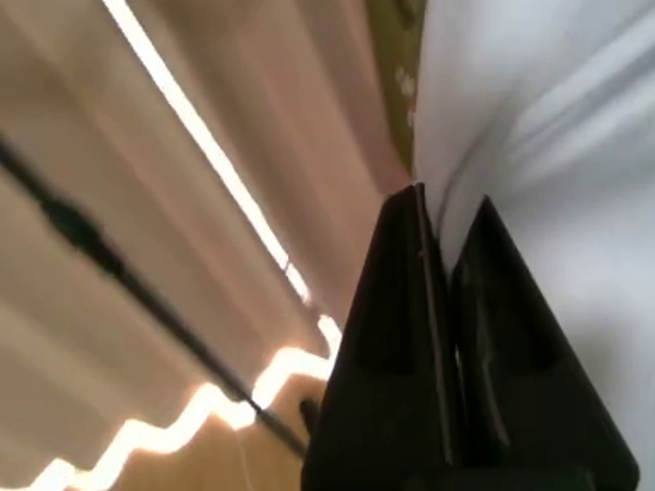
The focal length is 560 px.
Q: Say the depth of the spot at pixel <149, 261>.
A: Approximately 0.936 metres
Q: distance camera the spot at pixel <176, 389>
A: Approximately 1.212 metres
Q: Using depth, how far is the spot at pixel <222, 239> from the spot at pixel <149, 261>?
A: Approximately 0.122 metres
